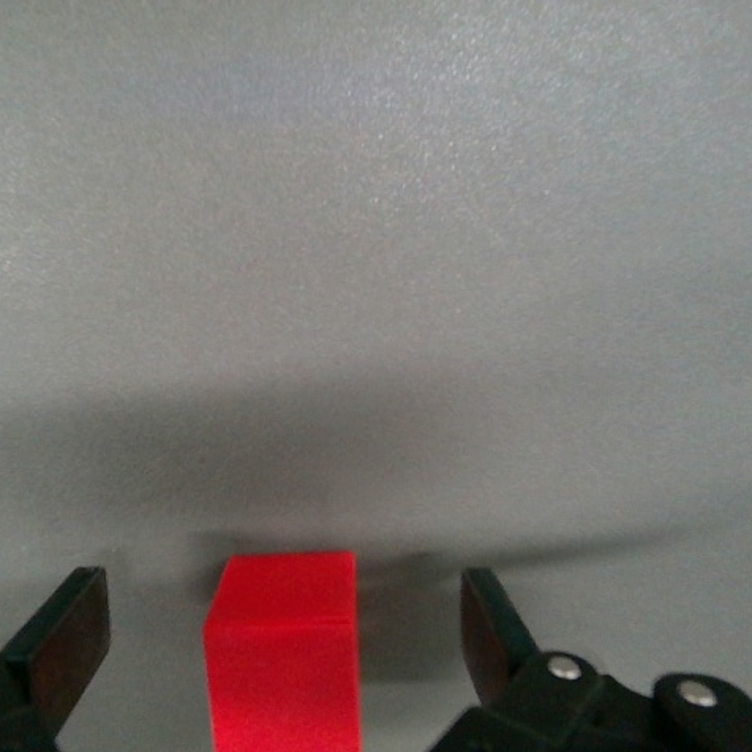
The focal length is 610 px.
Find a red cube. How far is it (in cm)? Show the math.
Location: (285, 650)
Endpoints: (204, 654), (359, 651)
Size in pixels = √((359 - 204)² + (654 - 651)²) = 155 px
Real size ≈ 3.3 cm
Distance from the camera = focal length · real size / size in pixels = 610 · 3.3 / 155 = 13.0 cm
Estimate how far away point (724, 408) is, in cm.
15.9
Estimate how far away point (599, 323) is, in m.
0.157
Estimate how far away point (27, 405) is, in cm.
16.6
